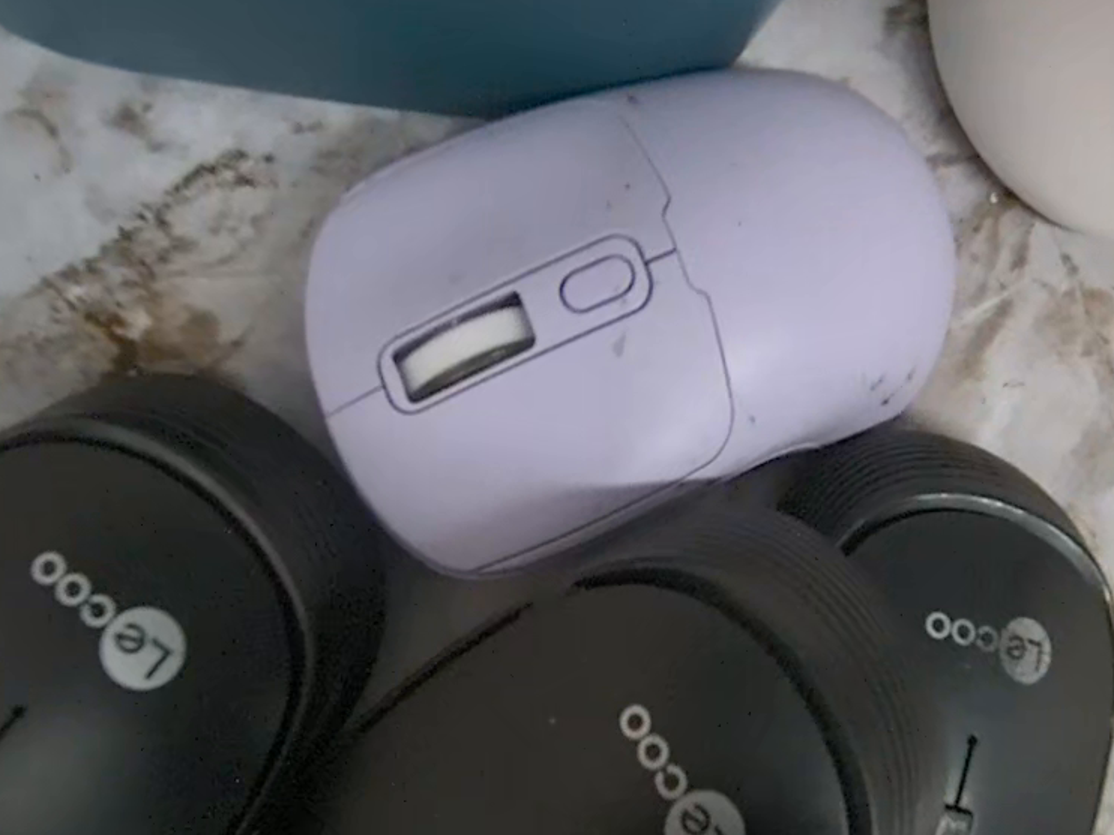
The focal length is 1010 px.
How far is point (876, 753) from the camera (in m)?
0.12
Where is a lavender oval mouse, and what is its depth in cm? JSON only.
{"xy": [634, 290], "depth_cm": 13.4}
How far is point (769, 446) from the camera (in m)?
0.15
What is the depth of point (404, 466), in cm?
14.0
